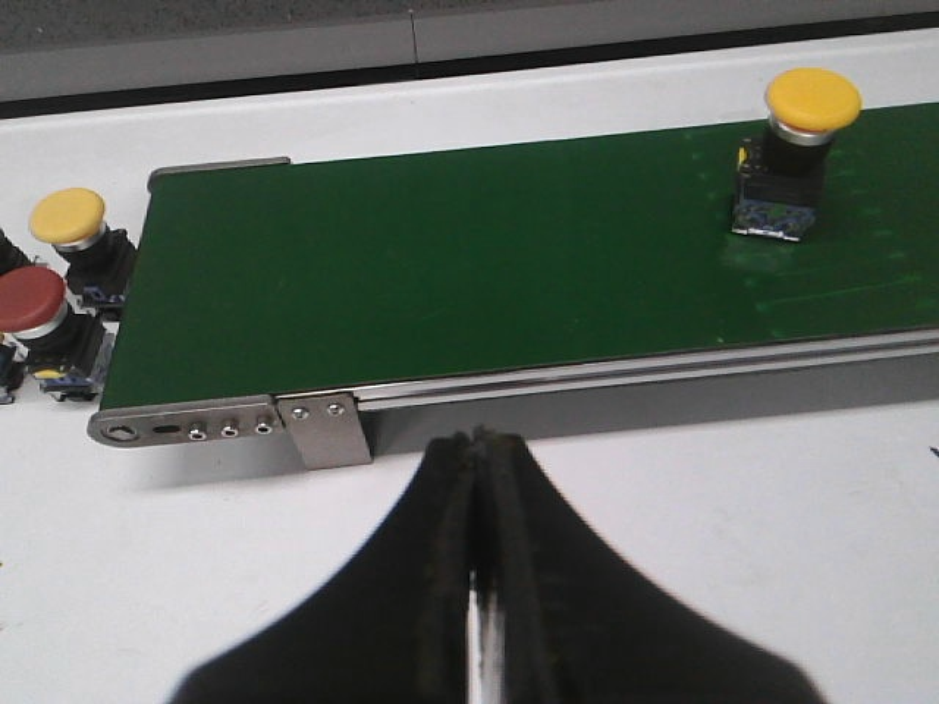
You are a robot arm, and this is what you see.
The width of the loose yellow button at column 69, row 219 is 0.04 m.
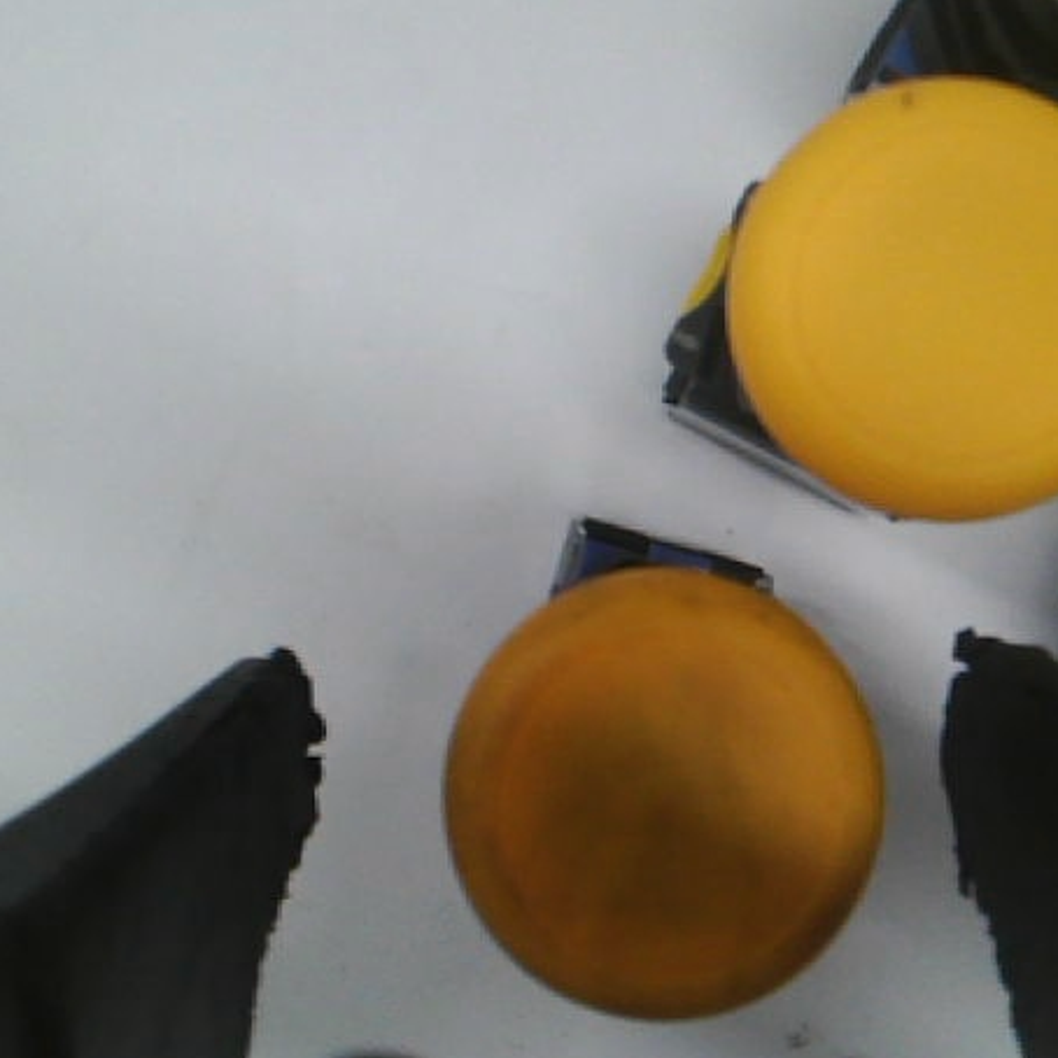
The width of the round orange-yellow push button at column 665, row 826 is 0.04 m.
